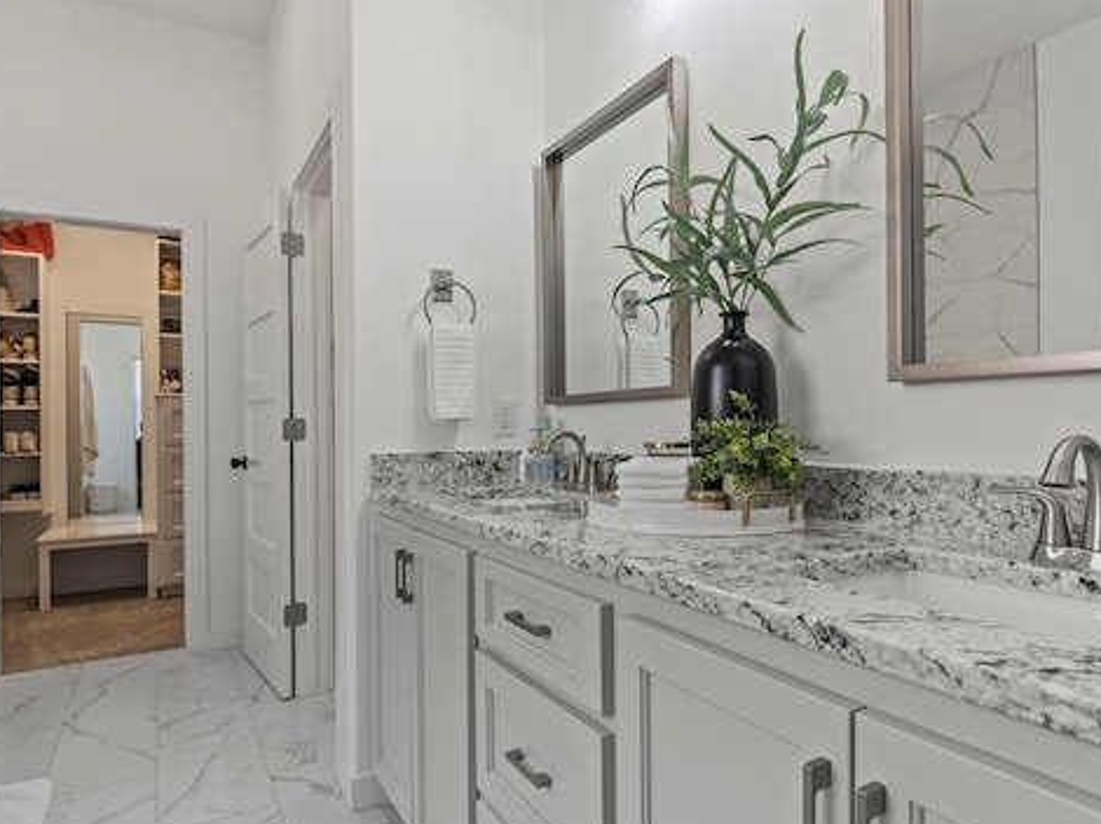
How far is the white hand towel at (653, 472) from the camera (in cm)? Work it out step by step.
Opposite edges: (615, 470), (689, 468)
Physical size ≈ 12.7 cm
Size in the image = √((689 - 615)² + (470 - 468)²) = 74 px
Focal length ≈ 770 px
Depth = focal length × physical size / size in the image = 770 × 12.7 / 74 = 132.1 cm
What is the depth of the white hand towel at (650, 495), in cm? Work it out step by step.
Opposite edges: (614, 495), (686, 494)
Physical size ≈ 12.2 cm
Size in the image = √((686 - 614)² + (495 - 494)²) = 72 px
Depth = focal length × physical size / size in the image = 770 × 12.2 / 72 = 130.5 cm
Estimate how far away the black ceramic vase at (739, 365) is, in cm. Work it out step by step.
Opposite edges: (732, 311), (732, 416)
Physical size ≈ 19.0 cm
Size in the image = 416 - 311 = 105 px
Depth = focal length × physical size / size in the image = 770 × 19.0 / 105 = 139.3 cm
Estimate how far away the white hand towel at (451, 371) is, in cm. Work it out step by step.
Opposite edges: (452, 321), (451, 421)
Physical size ≈ 27.3 cm
Size in the image = √((452 - 451)² + (421 - 321)²) = 100 px
Depth = focal length × physical size / size in the image = 770 × 27.3 / 100 = 210.2 cm
